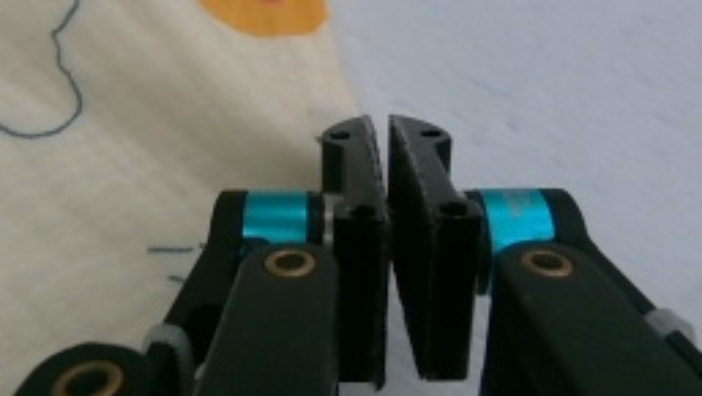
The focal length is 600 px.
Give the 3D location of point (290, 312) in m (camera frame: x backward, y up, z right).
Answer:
(-0.063, -0.012, -0.006)

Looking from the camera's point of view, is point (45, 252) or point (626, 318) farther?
point (45, 252)

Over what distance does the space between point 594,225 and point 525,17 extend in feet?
0.192

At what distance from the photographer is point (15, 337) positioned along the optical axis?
0.305 ft

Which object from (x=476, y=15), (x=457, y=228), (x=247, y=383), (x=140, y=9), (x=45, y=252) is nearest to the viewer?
(x=247, y=383)

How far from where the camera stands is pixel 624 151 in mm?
142

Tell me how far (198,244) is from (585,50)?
0.111m

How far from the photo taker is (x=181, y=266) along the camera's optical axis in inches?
3.95

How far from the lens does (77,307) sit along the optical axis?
0.096m

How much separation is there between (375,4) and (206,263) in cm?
9.8

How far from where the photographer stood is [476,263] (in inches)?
3.09

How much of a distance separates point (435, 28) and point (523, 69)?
2.4cm

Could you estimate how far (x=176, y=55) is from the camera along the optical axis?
0.385 feet

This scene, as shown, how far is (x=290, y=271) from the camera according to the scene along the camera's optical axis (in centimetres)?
6.9

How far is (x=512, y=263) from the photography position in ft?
0.233

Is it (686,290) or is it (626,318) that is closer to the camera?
(626,318)

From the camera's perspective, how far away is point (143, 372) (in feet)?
0.183

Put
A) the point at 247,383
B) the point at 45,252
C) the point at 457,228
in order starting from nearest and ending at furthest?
1. the point at 247,383
2. the point at 457,228
3. the point at 45,252

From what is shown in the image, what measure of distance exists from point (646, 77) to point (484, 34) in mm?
42

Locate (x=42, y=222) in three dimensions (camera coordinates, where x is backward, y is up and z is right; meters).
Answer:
(-0.103, -0.004, -0.055)

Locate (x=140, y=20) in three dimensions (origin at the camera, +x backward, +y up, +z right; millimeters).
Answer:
(-121, 38, -45)

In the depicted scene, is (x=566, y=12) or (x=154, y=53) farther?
(x=566, y=12)

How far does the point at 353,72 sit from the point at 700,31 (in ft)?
0.320
